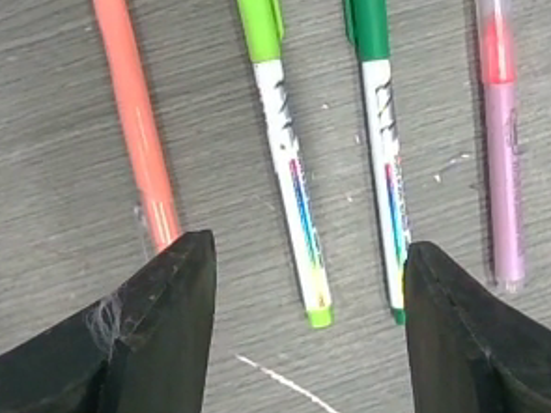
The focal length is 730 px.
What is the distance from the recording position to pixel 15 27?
9.96 inches

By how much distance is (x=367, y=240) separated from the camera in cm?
27.7

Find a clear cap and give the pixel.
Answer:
[494,2]

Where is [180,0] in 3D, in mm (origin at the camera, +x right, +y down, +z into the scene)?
(-33, -72, 255)

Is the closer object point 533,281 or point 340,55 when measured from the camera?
point 340,55

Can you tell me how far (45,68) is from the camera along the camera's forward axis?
0.842ft

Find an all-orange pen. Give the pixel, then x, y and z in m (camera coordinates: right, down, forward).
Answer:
(135, 107), at (-0.048, -0.034, 0.253)

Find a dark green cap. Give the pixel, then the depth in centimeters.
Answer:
(367, 4), 25.0 centimeters

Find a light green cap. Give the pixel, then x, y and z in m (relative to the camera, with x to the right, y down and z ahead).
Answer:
(254, 2), at (-0.007, -0.070, 0.247)

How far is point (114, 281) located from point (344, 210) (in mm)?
89

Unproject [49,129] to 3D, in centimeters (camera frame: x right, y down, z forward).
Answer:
(-7.9, -2.7, 26.1)

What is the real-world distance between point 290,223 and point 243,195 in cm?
2.0

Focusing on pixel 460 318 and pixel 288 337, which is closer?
pixel 460 318

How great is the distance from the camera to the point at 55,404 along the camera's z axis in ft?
0.215

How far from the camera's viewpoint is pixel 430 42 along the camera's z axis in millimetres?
264

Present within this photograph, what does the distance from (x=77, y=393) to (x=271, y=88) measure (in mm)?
193

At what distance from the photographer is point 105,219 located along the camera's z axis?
0.883 feet

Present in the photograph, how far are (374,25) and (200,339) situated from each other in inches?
6.12

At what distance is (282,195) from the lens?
264 mm

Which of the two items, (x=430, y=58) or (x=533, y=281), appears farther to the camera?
(x=533, y=281)

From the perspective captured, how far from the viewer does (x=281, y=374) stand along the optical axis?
11.27 inches
